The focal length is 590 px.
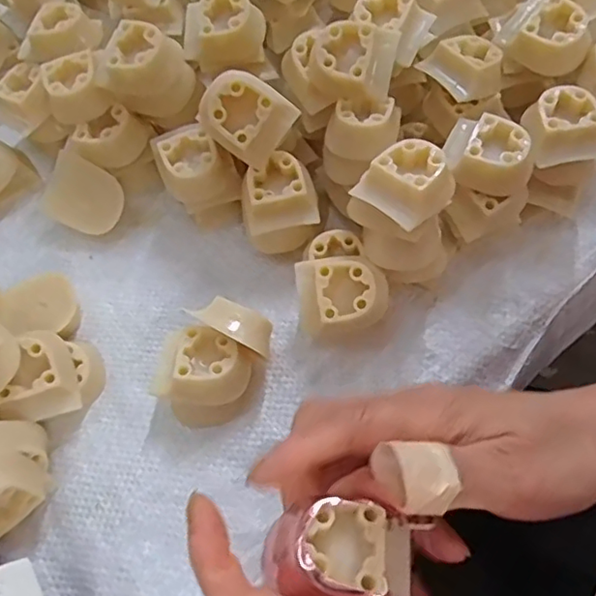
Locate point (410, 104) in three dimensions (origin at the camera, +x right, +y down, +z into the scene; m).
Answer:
(0.071, -0.122, 0.369)

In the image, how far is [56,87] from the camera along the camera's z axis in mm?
330

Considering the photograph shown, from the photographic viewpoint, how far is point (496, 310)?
12.86 inches

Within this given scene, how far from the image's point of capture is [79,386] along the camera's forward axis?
0.985ft

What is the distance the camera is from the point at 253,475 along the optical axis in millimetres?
204

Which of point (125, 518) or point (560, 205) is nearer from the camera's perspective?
point (125, 518)

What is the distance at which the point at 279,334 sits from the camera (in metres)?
0.324

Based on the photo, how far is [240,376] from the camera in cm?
29.5

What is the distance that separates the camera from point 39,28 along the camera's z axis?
349mm

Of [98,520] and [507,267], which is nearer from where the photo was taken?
[98,520]

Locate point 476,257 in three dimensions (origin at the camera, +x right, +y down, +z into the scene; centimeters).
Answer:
(10.2, -2.3, 33.5)

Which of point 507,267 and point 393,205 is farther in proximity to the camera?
point 507,267

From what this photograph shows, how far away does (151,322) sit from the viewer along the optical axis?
0.334 metres

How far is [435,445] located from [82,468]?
0.187 meters

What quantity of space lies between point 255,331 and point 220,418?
0.175 ft

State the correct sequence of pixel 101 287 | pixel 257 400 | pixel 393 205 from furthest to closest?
pixel 101 287 > pixel 257 400 > pixel 393 205

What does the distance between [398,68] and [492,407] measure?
0.682 feet

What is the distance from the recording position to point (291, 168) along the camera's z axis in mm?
319

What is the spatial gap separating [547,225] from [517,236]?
0.78 inches

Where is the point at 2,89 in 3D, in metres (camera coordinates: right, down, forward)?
(-0.182, -0.128, 0.360)

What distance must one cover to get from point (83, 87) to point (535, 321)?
28.7 cm

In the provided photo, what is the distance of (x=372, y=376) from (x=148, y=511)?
0.131 metres

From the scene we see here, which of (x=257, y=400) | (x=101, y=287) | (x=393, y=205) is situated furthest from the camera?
(x=101, y=287)
